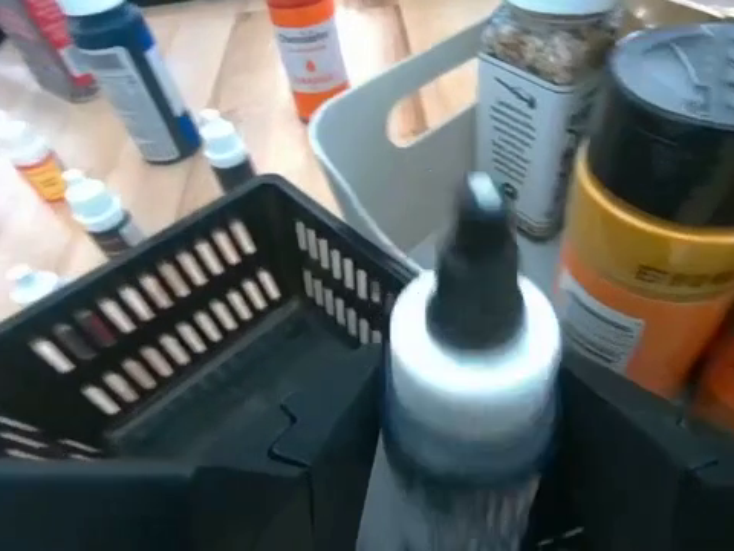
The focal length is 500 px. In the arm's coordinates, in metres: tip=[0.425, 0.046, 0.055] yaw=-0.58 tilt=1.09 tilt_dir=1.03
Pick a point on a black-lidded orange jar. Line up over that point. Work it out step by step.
Black-lidded orange jar: at (676, 199)
Going straight down, the gripper lands at: (478, 470)
Error right in the image ≈ 0.040 m
Error up in the image ≈ 0.016 m
Image right, in the arm's axes = (cos(yaw), sin(yaw)) = (cos(-0.58), sin(-0.58)) = (0.836, -0.548)
Image up, in the arm's axes = (-sin(yaw), cos(yaw)) = (0.548, 0.836)
Move = error right × image right + error up × image up = 0.040 × (0.836, -0.548) + 0.016 × (0.548, 0.836) = (0.042, -0.009) m
Goal = tip + move = (0.425, 0.046) + (0.042, -0.009) = (0.467, 0.037) m
Length of the move = √(0.042² + (-0.009)²) = 0.043 m
Lined up before the move (within 0.02 m)? 0.043 ≥ 0.02, so no
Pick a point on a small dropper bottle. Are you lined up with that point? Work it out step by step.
Small dropper bottle: at (473, 328)
Going straight down, the gripper lands at: (478, 470)
Error right in the image ≈ -0.001 m
Error up in the image ≈ -0.013 m (as if seen from straight overhead; perspective puts the point's pixel above the landing spot)
Image right, in the arm's axes = (cos(yaw), sin(yaw)) = (cos(-0.58), sin(-0.58)) = (0.836, -0.548)
Image up, in the arm's axes = (-sin(yaw), cos(yaw)) = (0.548, 0.836)
Move = error right × image right + error up × image up = -0.001 × (0.836, -0.548) + (-0.013) × (0.548, 0.836) = (-0.008, -0.010) m
Goal = tip + move = (0.425, 0.046) + (-0.008, -0.010) = (0.417, 0.036) m
Length of the move = √((-0.008)² + (-0.010)²) = 0.013 m
Lined up (within 0.02 m)? 0.013 < 0.02, so yes
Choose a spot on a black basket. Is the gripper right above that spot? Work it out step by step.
Black basket: at (173, 354)
Going straight down, the gripper lands at: (478, 470)
Error right in the image ≈ -0.114 m
Error up in the image ≈ 0.047 m
Image right, in the arm's axes = (cos(yaw), sin(yaw)) = (cos(-0.58), sin(-0.58)) = (0.836, -0.548)
Image up, in the arm's axes = (-sin(yaw), cos(yaw)) = (0.548, 0.836)
Move = error right × image right + error up × image up = -0.114 × (0.836, -0.548) + 0.047 × (0.548, 0.836) = (-0.070, 0.102) m
Goal = tip + move = (0.425, 0.046) + (-0.070, 0.102) = (0.355, 0.148) m
Length of the move = √((-0.070)² + 0.102²) = 0.124 m
Lined up (within 0.02 m)? 0.124 ≥ 0.02, so no
